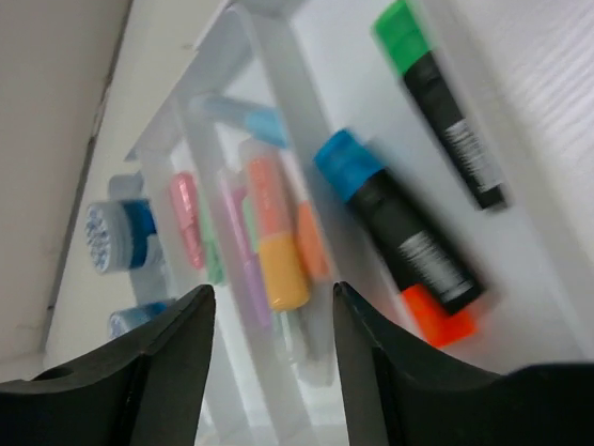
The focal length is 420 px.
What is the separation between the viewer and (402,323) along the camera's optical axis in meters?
0.22

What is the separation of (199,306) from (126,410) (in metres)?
0.05

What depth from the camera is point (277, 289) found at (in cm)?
24.3

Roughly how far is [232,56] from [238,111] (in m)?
0.04

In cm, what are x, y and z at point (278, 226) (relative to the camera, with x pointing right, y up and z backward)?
(-1.1, -0.2, -25.6)

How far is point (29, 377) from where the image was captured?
86.0 centimetres

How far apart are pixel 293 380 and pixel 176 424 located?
20.4 cm

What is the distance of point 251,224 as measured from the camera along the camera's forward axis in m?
0.28

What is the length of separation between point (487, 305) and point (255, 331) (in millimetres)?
150

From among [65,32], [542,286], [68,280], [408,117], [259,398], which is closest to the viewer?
[542,286]

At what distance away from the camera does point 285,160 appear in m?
0.27

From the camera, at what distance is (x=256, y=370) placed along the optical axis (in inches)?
10.85

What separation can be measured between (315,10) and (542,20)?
12.4 centimetres

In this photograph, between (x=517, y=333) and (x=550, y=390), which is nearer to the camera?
(x=550, y=390)

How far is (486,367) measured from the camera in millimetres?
196

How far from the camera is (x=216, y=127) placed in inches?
12.96

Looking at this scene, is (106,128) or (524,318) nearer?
(524,318)

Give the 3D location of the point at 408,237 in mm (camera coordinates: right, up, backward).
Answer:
(53, -7, -204)

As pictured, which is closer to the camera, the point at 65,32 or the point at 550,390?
the point at 550,390

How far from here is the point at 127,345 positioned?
0.289 feet

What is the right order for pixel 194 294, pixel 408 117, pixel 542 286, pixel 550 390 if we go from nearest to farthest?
pixel 550 390 < pixel 194 294 < pixel 542 286 < pixel 408 117

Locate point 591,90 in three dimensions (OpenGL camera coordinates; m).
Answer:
(0.114, 0.051, -0.166)

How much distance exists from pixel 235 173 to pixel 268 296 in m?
0.11
